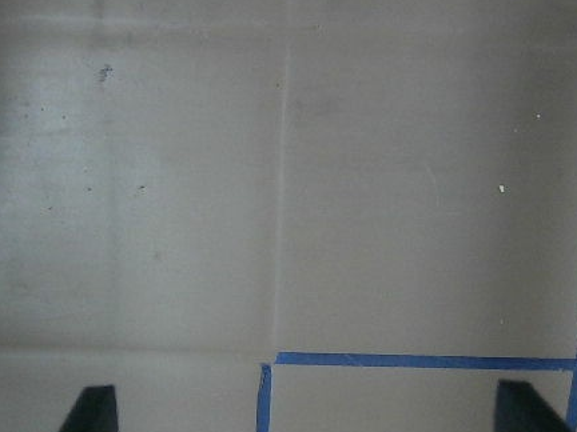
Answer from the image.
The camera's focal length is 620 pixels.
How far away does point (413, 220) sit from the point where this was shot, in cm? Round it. 44 cm
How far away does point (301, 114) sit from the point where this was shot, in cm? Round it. 42 cm
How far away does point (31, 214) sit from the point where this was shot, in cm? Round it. 43 cm
